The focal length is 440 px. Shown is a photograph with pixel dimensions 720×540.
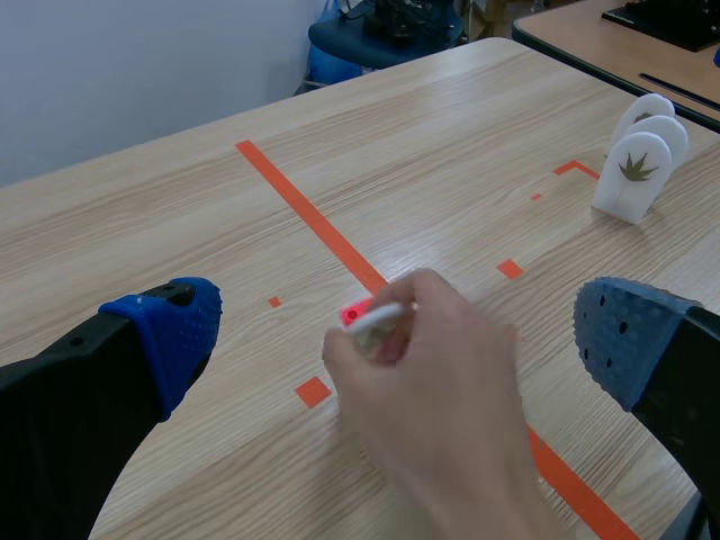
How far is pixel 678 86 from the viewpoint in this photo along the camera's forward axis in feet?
2.162

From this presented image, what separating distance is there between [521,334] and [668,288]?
16.3 centimetres

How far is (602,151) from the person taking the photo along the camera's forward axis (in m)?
0.553

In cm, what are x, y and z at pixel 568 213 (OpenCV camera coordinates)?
(21.9, -7.0, 47.1)

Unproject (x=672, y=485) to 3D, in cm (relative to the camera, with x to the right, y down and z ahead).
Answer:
(20.6, 13.8, 29.3)

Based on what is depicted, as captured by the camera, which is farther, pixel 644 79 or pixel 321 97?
pixel 644 79

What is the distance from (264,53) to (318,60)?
0.312m

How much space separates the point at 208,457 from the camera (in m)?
0.292

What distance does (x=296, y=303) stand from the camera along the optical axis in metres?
0.378

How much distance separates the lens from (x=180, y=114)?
116.0 centimetres

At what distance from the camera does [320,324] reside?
0.365 m

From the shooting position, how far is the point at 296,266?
40.5 cm

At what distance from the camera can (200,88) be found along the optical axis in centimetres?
119.4

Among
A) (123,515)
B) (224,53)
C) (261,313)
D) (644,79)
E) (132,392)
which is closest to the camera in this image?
(132,392)

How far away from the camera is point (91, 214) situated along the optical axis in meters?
0.439

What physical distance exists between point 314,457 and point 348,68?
1664 millimetres

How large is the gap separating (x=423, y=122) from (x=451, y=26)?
3.702ft

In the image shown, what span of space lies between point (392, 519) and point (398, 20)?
1.459m

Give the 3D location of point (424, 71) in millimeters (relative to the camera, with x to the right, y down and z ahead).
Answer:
(91, -315, 667)

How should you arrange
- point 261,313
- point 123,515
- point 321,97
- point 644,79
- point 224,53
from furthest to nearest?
point 224,53 > point 644,79 > point 321,97 > point 261,313 > point 123,515

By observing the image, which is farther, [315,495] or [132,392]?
[315,495]

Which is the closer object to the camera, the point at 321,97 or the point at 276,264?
the point at 276,264

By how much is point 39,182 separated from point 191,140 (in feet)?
0.542
